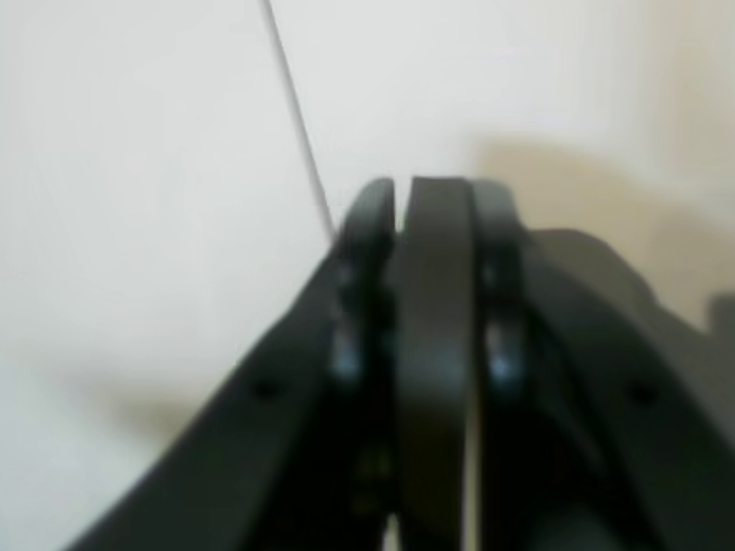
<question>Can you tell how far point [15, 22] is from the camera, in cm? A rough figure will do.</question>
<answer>It's roughly 16cm from the lens.</answer>
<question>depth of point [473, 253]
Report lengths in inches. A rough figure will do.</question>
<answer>Around 4in.</answer>
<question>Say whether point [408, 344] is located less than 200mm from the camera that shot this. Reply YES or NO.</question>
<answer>YES</answer>
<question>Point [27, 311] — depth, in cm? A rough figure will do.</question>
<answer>Somewhere near 18cm.</answer>
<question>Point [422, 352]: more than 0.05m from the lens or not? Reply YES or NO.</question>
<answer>YES</answer>
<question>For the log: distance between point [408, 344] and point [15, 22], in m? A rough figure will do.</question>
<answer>Approximately 0.11m.</answer>
